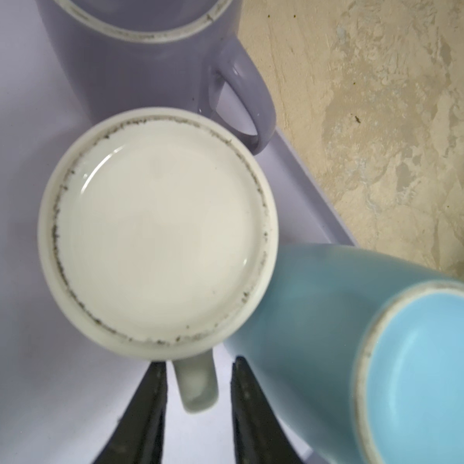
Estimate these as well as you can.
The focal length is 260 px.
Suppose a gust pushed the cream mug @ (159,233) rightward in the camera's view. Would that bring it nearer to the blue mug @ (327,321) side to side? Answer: yes
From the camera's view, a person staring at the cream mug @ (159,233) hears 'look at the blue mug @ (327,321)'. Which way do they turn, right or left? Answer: right
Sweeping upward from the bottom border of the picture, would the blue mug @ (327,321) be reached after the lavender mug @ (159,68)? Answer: no
